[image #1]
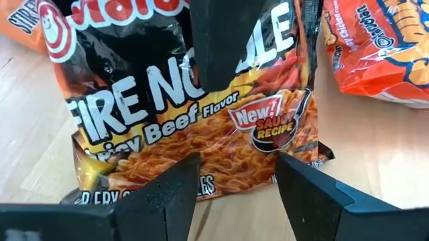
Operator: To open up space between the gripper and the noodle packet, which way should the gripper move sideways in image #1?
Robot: Right
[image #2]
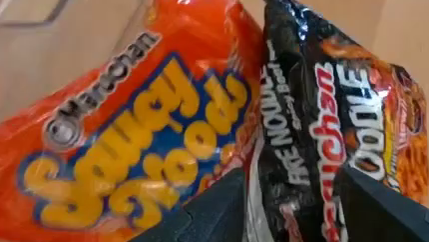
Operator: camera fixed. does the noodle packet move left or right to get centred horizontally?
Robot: Left
